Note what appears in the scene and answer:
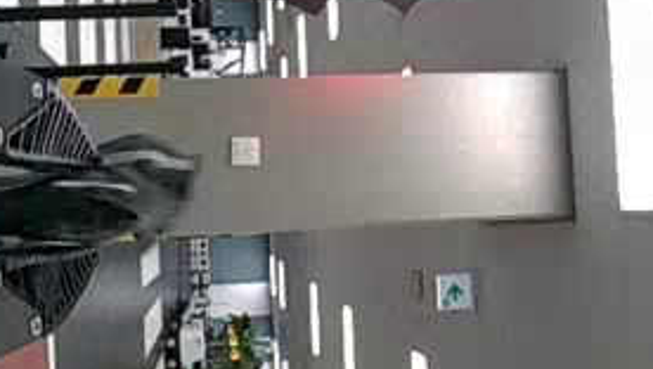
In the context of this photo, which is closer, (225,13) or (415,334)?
(415,334)

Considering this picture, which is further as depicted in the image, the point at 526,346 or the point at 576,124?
the point at 526,346

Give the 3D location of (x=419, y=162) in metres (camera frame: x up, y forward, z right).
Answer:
(0.099, 2.410, 0.413)

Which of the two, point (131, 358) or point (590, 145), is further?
point (131, 358)

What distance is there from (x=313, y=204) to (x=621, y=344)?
4.674ft

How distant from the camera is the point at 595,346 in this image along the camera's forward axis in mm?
2442

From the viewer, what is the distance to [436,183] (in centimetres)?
241.5

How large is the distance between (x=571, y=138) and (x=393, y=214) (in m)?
0.93

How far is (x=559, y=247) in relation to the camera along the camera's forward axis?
2.67m

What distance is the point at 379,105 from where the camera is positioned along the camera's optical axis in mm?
2402

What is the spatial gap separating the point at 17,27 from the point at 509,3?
2725 mm

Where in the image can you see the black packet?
(166,180)

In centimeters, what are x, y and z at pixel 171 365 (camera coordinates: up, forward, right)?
(-302.5, 813.6, -258.7)

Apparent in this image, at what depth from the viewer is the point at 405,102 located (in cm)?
242.8

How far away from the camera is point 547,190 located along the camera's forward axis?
8.258ft

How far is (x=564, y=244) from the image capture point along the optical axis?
2627 mm

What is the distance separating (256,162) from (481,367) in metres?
2.20

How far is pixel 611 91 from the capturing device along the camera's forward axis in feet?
7.62
